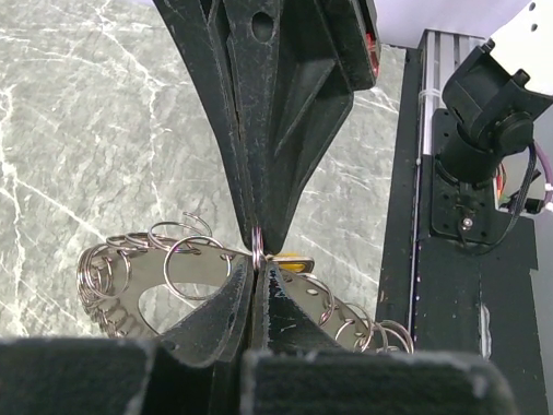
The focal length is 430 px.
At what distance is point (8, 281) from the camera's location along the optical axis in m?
0.407

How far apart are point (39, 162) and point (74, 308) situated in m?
0.198

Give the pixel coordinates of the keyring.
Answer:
[138,275]

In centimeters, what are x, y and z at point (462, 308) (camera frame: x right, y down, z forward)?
(17.9, 9.7, 40.6)

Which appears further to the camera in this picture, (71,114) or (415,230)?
(71,114)

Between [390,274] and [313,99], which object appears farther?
[390,274]

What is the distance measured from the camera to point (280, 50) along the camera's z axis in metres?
0.148

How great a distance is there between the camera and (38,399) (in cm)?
3.1

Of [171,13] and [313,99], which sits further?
[313,99]

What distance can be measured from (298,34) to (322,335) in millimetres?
115

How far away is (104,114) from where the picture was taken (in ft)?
1.791

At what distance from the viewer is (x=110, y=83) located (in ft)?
1.904

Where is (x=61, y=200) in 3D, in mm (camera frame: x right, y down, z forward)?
(-234, -8, 465)

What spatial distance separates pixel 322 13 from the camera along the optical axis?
0.498 ft

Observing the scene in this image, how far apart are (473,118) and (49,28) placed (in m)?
0.611

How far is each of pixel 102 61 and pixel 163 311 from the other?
15.54 inches

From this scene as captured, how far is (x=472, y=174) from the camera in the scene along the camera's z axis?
0.469 m

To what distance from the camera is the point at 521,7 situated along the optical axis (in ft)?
2.053
